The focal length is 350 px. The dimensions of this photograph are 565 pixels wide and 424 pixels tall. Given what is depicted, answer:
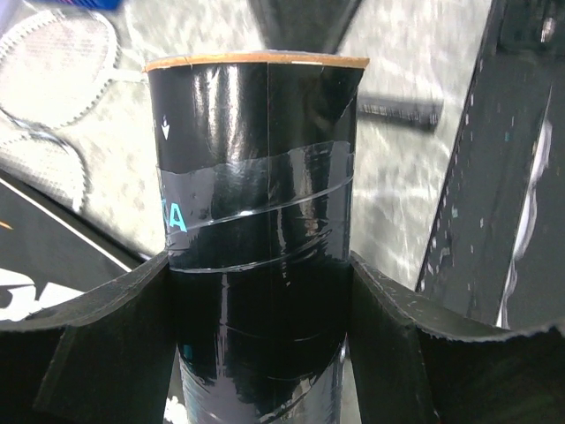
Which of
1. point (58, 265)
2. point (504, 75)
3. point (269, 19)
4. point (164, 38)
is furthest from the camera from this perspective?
point (164, 38)

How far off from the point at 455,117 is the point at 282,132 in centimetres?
29.6

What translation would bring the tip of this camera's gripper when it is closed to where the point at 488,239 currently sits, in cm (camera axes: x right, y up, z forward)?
(18.0, -0.4, 13.8)

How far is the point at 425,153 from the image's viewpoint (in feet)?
1.061

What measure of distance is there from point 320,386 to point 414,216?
0.750 ft

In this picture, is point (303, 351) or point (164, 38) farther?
point (164, 38)

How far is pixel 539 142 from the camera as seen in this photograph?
29.5 cm

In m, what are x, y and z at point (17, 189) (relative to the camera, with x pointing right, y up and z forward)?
(-0.319, 0.030, 0.413)

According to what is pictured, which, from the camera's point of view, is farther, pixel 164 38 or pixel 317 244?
pixel 164 38

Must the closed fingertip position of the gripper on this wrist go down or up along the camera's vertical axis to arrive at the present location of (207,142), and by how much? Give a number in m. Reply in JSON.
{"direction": "up", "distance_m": 0.036}

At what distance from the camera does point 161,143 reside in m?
0.098

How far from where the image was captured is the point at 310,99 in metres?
0.089

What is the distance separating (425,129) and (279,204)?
0.277m

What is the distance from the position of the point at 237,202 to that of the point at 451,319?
0.059 metres

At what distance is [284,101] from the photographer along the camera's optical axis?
0.087 m

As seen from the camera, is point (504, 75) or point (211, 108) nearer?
point (211, 108)

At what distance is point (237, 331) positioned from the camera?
104 mm

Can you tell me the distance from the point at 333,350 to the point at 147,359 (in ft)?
0.195

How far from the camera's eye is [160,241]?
378 millimetres

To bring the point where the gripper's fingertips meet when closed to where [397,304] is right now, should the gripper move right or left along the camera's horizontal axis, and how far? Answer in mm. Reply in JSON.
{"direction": "right", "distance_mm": 35}

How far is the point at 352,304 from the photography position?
123 millimetres

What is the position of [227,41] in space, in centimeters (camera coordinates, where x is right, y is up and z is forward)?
(-6.7, 21.5, 42.8)

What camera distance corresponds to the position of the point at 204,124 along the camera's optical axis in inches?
3.49

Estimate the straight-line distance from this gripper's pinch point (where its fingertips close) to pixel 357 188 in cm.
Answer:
20.4

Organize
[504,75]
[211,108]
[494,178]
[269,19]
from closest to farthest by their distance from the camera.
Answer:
[211,108], [269,19], [494,178], [504,75]

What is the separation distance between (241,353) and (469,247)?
9.95 inches

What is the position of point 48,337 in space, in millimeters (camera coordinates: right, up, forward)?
(-38, -20, 57)
